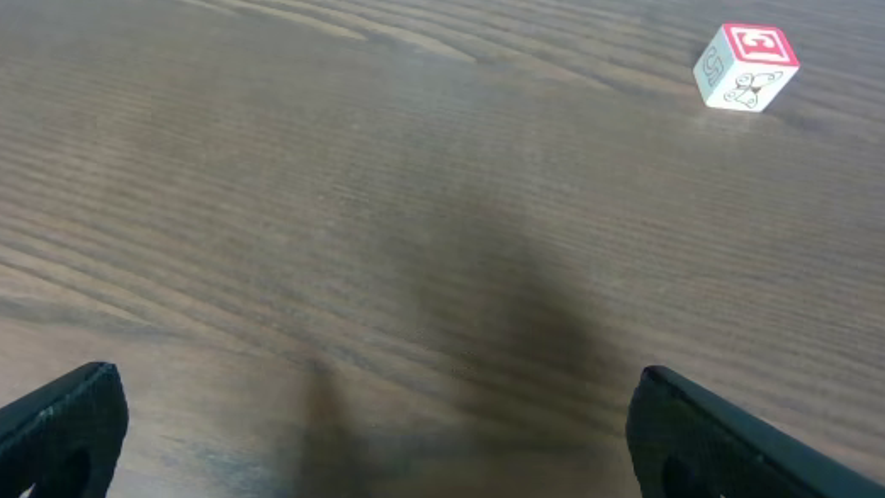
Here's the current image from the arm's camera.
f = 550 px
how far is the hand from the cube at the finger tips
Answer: roughly 26.2 centimeters
